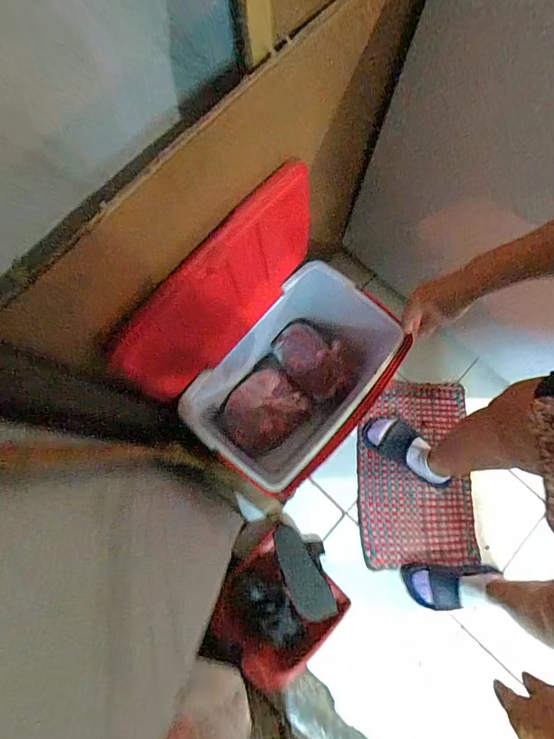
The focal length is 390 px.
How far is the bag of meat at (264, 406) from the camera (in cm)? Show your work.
Edge pixels: (231, 442), (292, 382)
Actual size ≈ 21.7 cm
Apparent size = √((292 − 231)² + (442 − 382)²) = 86 px
Depth = focal length × actual size / apparent size = 390 × 21.7 / 86 = 98.4 cm
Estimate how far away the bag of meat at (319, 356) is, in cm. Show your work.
Edge pixels: (283, 329), (349, 391)
Actual size ≈ 22.9 cm
Apparent size = √((349 − 283)² + (391 − 329)²) = 91 px
Depth = focal length × actual size / apparent size = 390 × 22.9 / 91 = 98.1 cm
